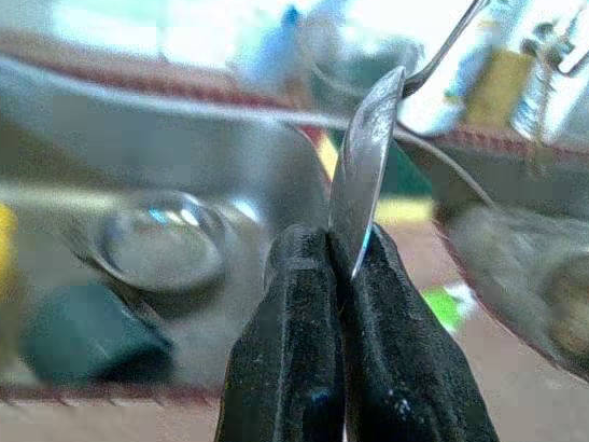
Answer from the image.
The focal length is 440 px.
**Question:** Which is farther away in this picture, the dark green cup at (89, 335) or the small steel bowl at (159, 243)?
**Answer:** The small steel bowl

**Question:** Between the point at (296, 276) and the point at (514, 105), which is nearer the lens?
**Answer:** The point at (296, 276)

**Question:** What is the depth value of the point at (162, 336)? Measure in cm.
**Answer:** ~38.8 cm

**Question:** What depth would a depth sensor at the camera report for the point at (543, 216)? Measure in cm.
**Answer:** ~58.6 cm

